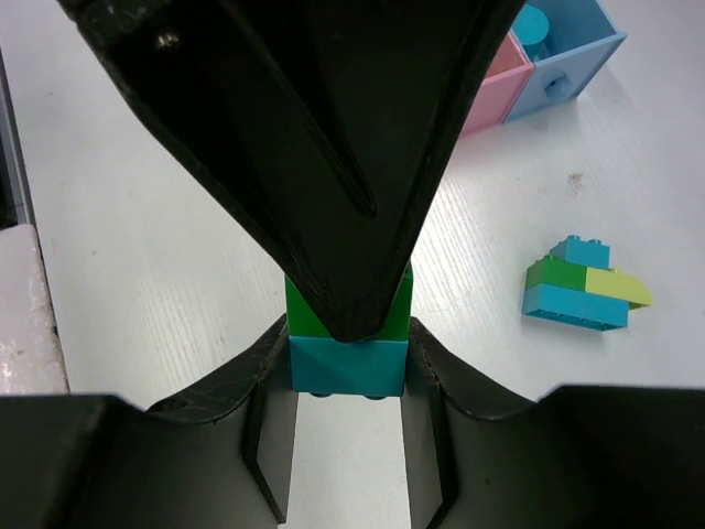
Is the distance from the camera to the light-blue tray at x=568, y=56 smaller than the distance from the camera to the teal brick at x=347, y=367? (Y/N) N
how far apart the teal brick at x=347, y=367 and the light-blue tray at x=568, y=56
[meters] 0.302 meters
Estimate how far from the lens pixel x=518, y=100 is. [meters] 0.343 meters
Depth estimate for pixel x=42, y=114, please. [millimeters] 388 millimeters
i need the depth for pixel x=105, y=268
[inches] 13.8 inches
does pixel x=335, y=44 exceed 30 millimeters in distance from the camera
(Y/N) Y
